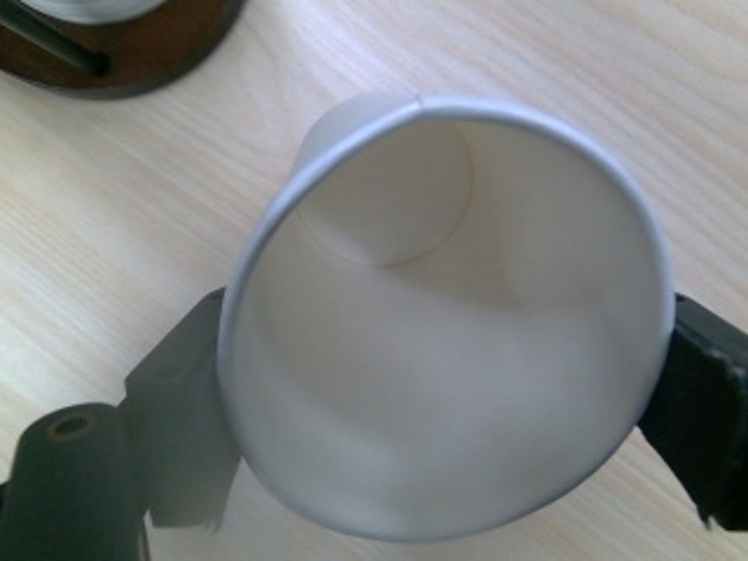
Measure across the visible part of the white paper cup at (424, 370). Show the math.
Real span ≈ 6.7 cm
Opposite edges: (349, 531), (545, 117)
Span in the image = sqrt((545 - 349)^2 + (531 - 117)^2) = 458 px
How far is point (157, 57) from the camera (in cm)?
16.3
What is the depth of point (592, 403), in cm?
8.8
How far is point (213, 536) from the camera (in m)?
0.18
